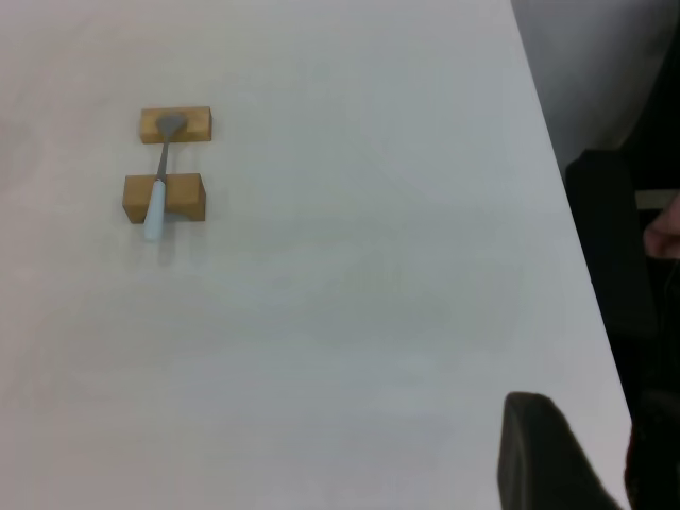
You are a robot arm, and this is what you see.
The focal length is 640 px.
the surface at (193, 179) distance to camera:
534 mm.
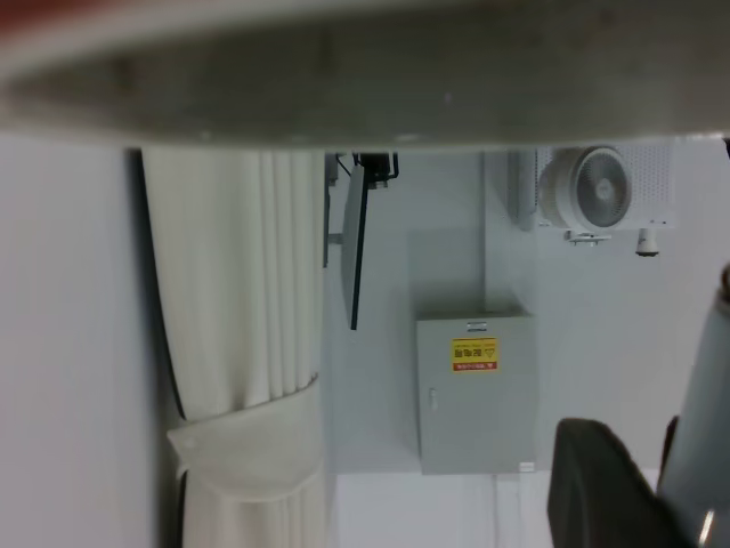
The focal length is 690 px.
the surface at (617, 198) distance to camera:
2541 mm.
